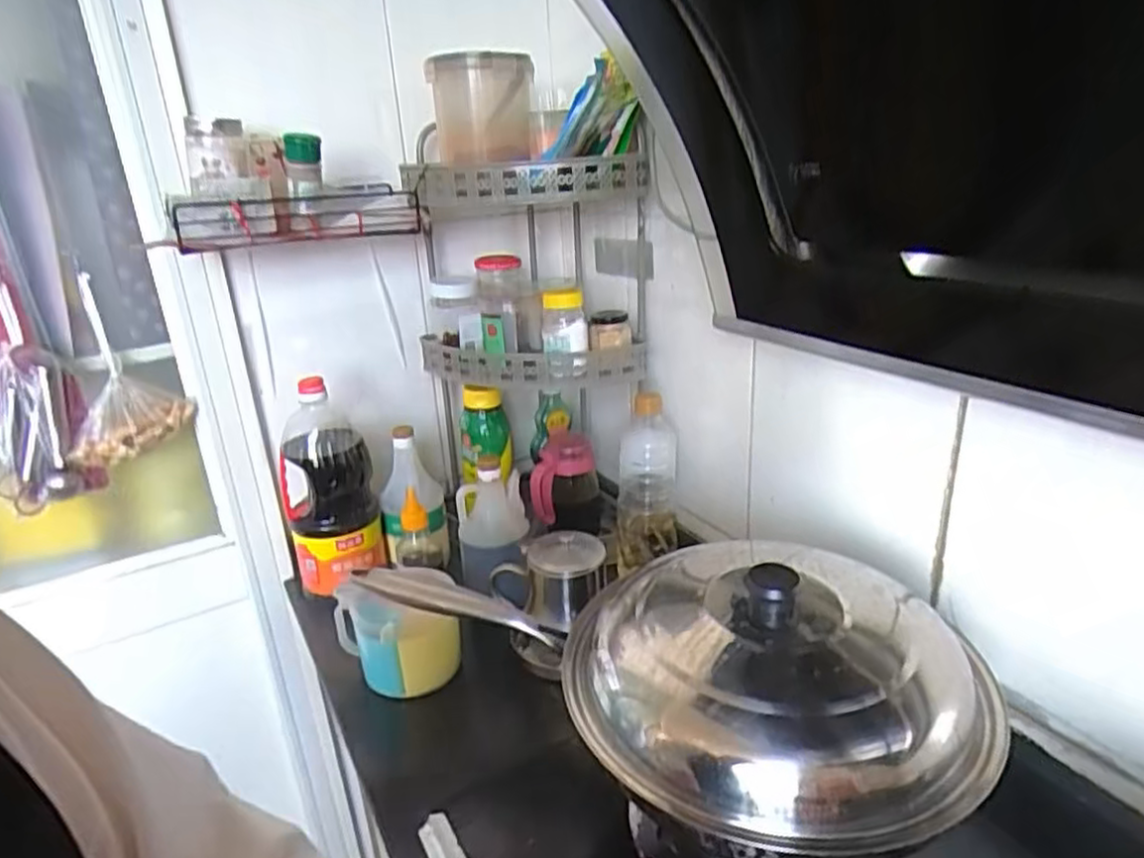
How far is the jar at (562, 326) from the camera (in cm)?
88.7
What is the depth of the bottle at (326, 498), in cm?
90.7
